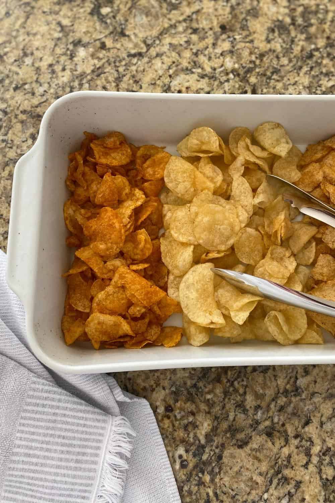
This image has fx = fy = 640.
real distance the dish handle @ x=24, y=224 to the pile of orange chips @ x=116, y=246 = 3 inches.
the pile of orange chips @ x=116, y=246 width (real) = 3 inches.
the dish handle @ x=24, y=224 width across = 1 inch.
length estimate for the pile of orange chips @ x=116, y=246 = 8 inches.
est. length of the potato chip @ x=200, y=295 = 2 inches.
